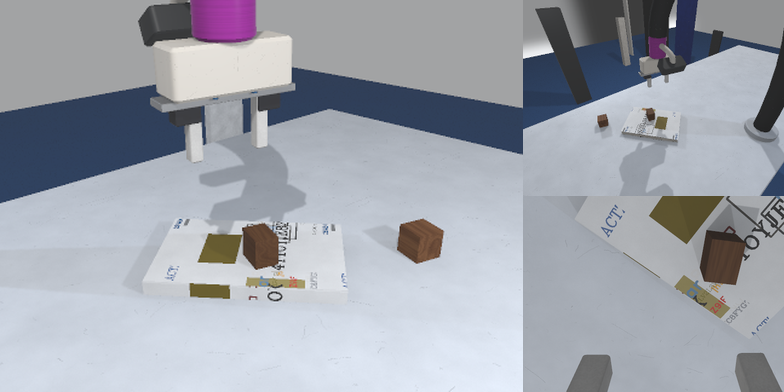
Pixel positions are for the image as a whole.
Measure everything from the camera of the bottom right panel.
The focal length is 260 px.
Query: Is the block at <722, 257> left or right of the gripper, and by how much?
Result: I'd say 3 centimeters to the right.
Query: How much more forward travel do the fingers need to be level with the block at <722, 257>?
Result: I'd say 9 centimeters.
